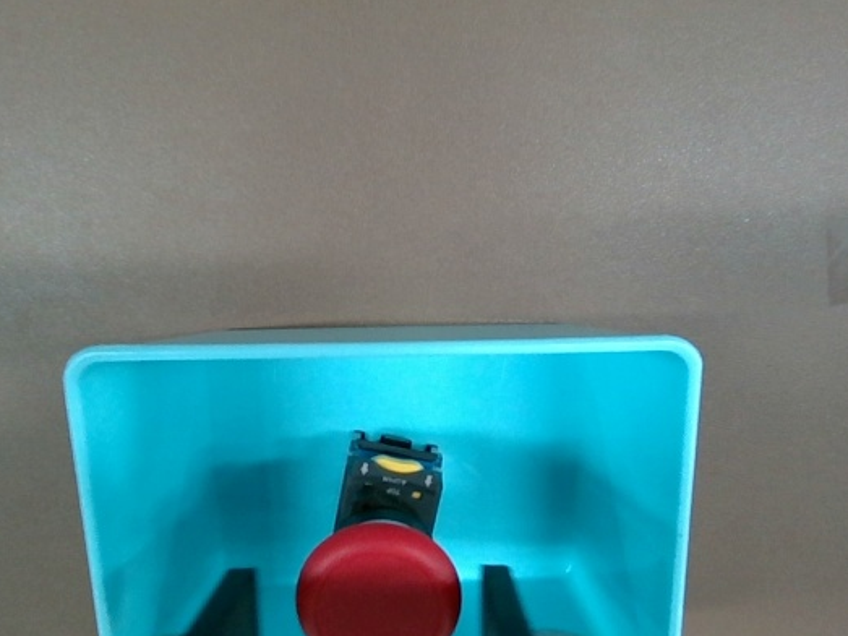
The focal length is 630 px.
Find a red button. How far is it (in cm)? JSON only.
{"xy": [380, 589], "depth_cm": 14.0}
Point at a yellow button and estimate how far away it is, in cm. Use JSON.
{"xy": [398, 466], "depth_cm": 17.5}
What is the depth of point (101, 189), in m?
0.197
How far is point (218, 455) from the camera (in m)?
0.212
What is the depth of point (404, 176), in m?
0.198
